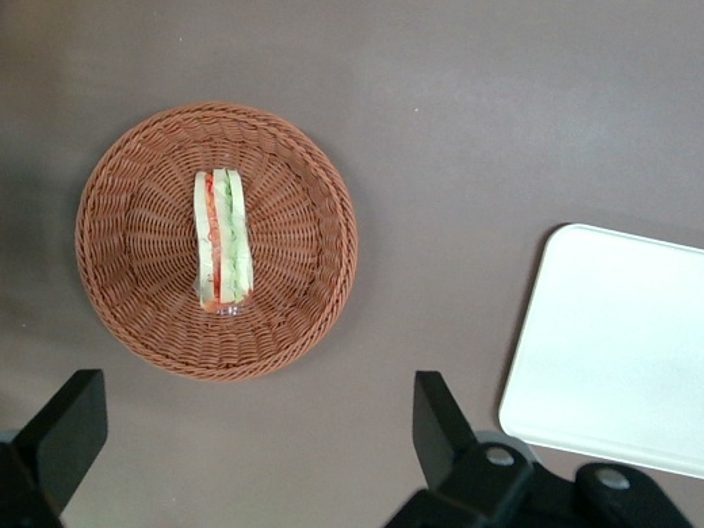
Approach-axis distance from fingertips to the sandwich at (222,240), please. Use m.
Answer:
0.342 m
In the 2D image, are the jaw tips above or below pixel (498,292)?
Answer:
below
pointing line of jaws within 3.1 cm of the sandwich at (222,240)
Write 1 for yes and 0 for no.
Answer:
0
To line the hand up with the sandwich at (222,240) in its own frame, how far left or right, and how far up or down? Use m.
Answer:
0.063 m to the left; 0.034 m down
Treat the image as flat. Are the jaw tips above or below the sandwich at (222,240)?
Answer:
below
